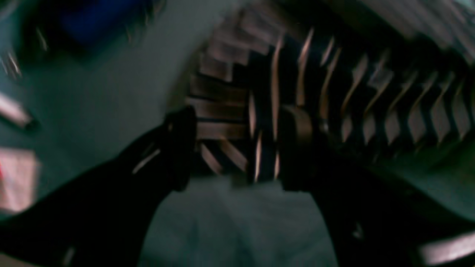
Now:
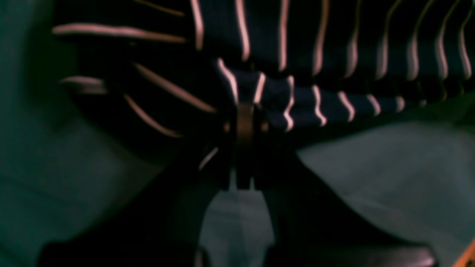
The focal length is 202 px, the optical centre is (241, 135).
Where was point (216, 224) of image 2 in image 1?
[267, 230]
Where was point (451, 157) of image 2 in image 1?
[436, 182]
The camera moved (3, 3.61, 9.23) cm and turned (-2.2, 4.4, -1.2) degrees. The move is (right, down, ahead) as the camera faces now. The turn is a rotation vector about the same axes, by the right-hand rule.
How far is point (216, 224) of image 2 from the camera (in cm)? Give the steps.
Same point in image 1: (267, 230)
Lens distortion: small
Corrected for the turn = (267, 230) rotated by (2.2, -4.4, 1.2) degrees = (249, 220)
Disparity in x = 249 - 216 = 33 px
Pixels from centre = 249 - 241 = 8 px
Depth = (focal length * move right - pixels from centre * move ahead) / disparity = (202 * 3 - 8 * 9.23) / 33 = (606 - 73.84) / 33 = 532.16 / 33 = 16.1 cm
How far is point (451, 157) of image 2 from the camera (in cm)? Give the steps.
Same point in image 1: (436, 182)
Lens distortion: small
Corrected for the turn = (436, 182) rotated by (2.2, -4.4, 1.2) degrees = (406, 175)
Disparity in x = 406 - 451 = -45 px
Pixels from centre = 406 - 241 = 165 px
Depth = (focal length * move right - pixels from centre * move ahead) / disparity = (202 * 3 - 165 * 9.23) / (-45) = (606 - 1522.95) / (-45) = -916.95 / (-45) = 20.4 cm
